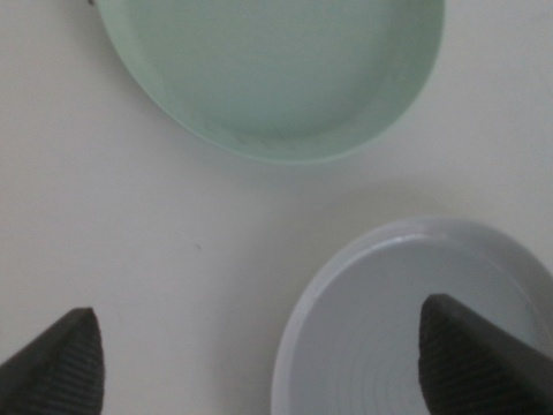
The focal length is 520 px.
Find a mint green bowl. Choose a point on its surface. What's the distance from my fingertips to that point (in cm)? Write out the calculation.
Where the fingertips would meet: at (265, 344), depth ~ 11.9 cm
Mint green bowl: at (286, 76), depth ~ 29.6 cm
Ahead = object depth - fingertip depth = 29.6 - 11.9 = 17.7 cm
Right of the fingertips ~ 1.8 cm
Down from the fingertips ~ -10.5 cm
Straight-line distance = sqrt(ahead**2 + right**2 + down**2) = sqrt(17.7**2 + 1.8**2 + (-10.5)**2) = 20.7 cm
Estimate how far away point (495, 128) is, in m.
0.34
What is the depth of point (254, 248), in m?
0.28
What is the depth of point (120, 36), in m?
0.27
